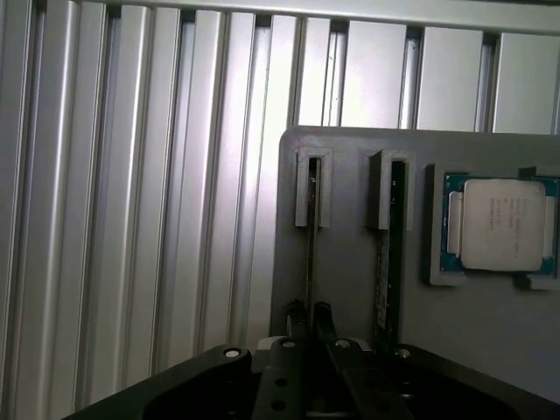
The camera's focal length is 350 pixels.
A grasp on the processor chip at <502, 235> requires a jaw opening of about 4cm.
